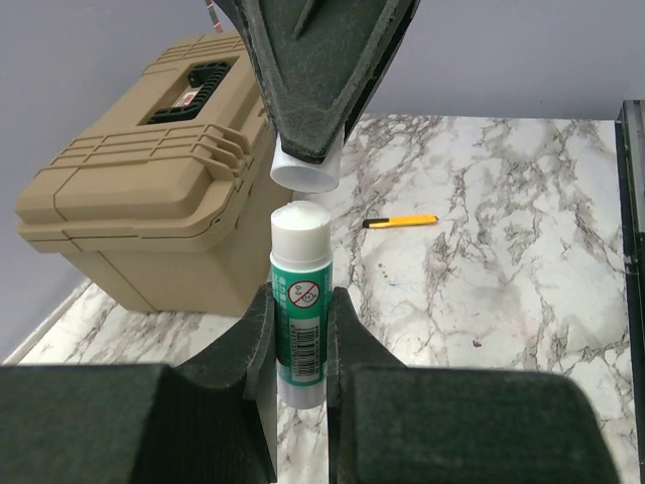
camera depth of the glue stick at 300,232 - 11 cm
